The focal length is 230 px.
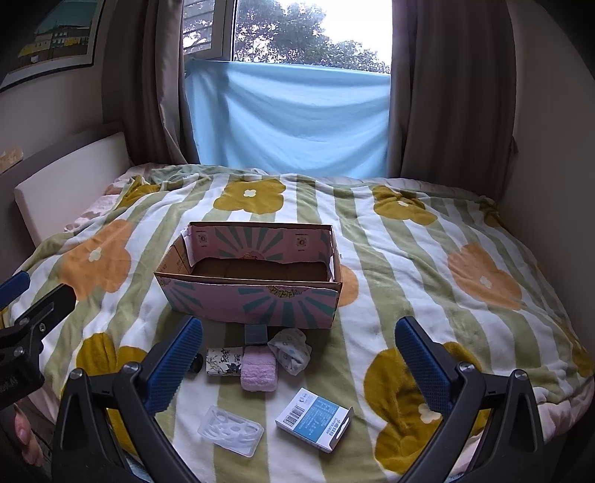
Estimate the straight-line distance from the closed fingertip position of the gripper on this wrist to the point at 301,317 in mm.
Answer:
250

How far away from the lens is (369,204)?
76.6 centimetres

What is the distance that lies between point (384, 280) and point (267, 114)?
1.018 meters

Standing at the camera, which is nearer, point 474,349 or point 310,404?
point 310,404

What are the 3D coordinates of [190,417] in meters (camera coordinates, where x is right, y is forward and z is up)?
(-0.158, 0.247, -0.242)

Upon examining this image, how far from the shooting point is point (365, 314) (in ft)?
1.294

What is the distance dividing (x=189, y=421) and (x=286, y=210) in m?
0.622

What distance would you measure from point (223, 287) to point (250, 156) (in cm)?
102.4

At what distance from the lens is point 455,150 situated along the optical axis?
869 mm

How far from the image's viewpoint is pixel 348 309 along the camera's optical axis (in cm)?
41.3

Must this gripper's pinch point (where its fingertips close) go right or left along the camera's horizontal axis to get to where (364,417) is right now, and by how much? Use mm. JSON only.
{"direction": "right", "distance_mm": 94}

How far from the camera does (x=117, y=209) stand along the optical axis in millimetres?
581

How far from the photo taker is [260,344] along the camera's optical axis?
34.8cm

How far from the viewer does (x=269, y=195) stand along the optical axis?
77.9 centimetres

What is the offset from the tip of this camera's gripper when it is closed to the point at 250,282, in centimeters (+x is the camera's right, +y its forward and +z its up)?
(-7.0, 20.3, -0.5)

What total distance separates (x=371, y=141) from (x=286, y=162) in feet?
1.564

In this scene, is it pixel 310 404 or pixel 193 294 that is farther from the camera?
pixel 193 294

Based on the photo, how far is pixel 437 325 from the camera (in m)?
0.351

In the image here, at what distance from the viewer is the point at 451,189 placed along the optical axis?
0.905 meters

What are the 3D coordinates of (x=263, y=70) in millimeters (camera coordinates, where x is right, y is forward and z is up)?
(-171, 869, 934)

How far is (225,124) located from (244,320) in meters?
1.099

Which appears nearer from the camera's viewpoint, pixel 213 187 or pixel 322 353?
pixel 322 353

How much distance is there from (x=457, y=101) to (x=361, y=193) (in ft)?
2.404

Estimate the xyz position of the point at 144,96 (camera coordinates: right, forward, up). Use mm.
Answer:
(-788, 756, 814)

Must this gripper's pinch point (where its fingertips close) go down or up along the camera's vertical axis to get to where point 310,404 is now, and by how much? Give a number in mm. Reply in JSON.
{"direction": "down", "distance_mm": 167}

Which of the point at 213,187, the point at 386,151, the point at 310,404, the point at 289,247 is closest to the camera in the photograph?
the point at 310,404

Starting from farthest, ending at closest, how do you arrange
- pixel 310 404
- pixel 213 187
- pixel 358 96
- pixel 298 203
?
1. pixel 358 96
2. pixel 213 187
3. pixel 298 203
4. pixel 310 404
